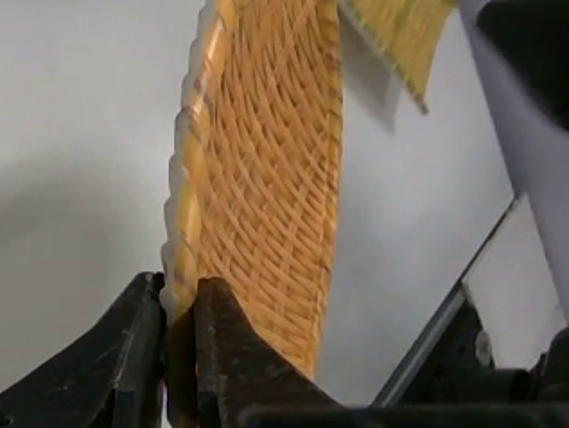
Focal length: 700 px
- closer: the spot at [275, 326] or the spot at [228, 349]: the spot at [228, 349]
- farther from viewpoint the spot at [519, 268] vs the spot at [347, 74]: the spot at [519, 268]
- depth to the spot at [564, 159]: 27.9 in
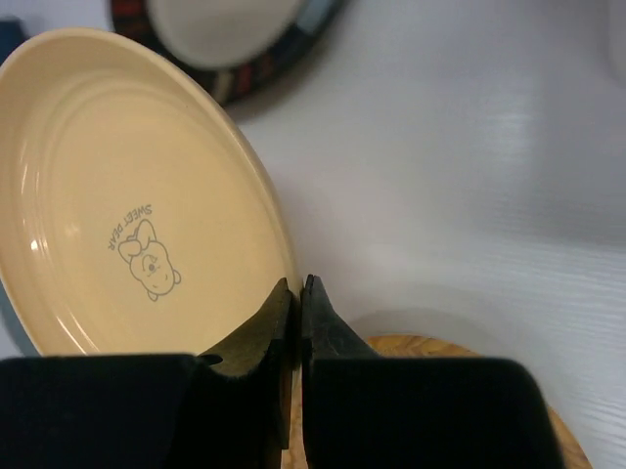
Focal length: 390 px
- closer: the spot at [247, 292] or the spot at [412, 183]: the spot at [247, 292]
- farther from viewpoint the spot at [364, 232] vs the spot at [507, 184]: the spot at [364, 232]
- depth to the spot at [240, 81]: 10.6 in
